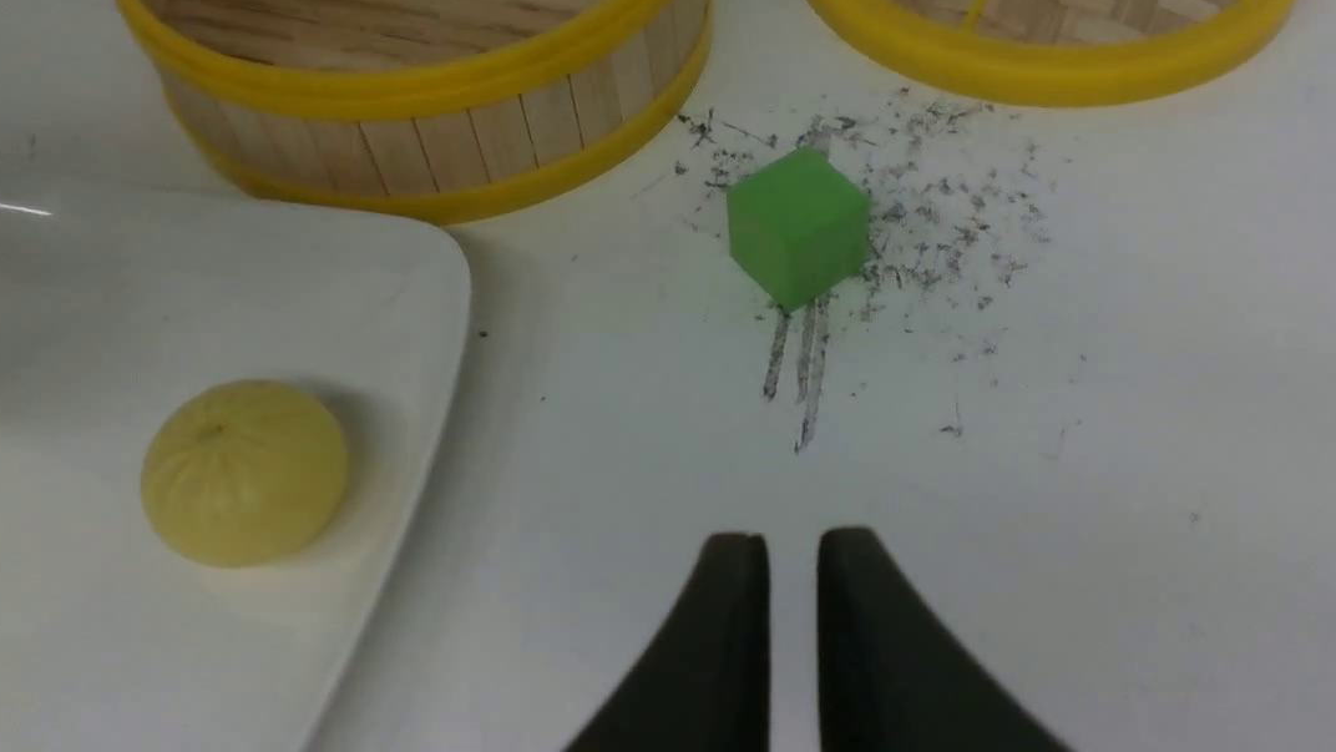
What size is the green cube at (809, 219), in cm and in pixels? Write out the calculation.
Real size ≈ 5.0 cm
Edges: (737, 263), (860, 189)
Size in pixels = √((860 − 737)² + (263 − 189)²) = 144 px
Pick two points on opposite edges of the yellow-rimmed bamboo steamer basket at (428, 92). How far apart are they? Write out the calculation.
Real size ≈ 20.1 cm
Edges: (136, 38), (708, 38)
Size in pixels = 708 − 136 = 572 px
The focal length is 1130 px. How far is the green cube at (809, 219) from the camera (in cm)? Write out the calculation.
Distance from the camera = focal length × real size / size in pixels = 1130 × 5.0 / 144 = 39.2 cm
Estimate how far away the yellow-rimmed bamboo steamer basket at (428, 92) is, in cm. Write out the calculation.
Distance from the camera = focal length × real size / size in pixels = 1130 × 20.1 / 572 = 39.7 cm
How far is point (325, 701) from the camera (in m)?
0.28
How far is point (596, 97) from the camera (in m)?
0.40
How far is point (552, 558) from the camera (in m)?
0.33
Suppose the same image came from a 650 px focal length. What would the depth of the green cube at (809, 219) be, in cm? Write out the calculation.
Distance from the camera = focal length × real size / size in pixels = 650 × 5.0 / 144 = 22.6 cm
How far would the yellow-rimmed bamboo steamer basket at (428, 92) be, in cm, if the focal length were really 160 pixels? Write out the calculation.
Distance from the camera = focal length × real size / size in pixels = 160 × 20.1 / 572 = 5.6 cm
